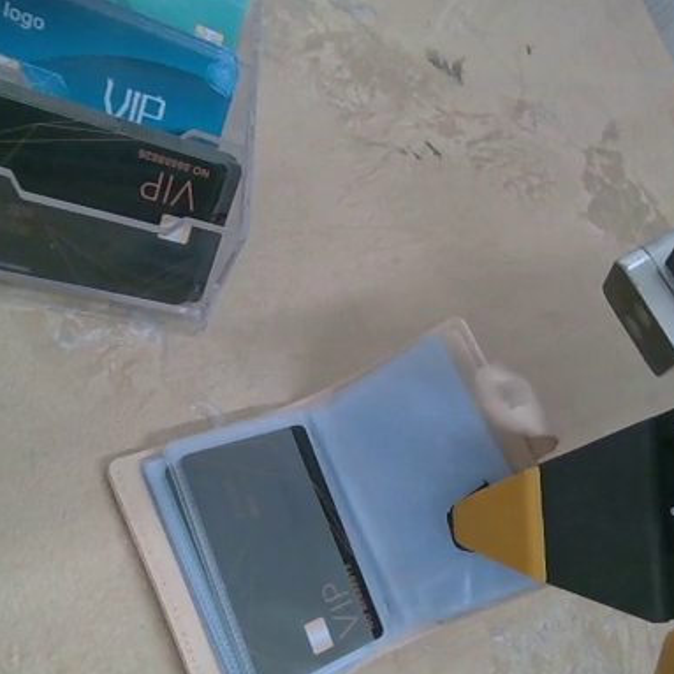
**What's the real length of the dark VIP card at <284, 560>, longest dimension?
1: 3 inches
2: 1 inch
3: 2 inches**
1

